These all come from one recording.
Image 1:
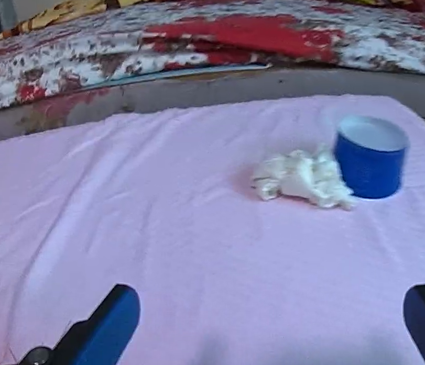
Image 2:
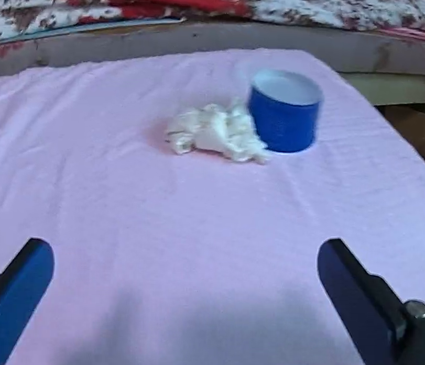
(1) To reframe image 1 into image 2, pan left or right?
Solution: right
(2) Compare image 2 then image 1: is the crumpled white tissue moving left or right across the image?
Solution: right
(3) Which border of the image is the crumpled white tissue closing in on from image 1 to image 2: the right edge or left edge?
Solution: left edge
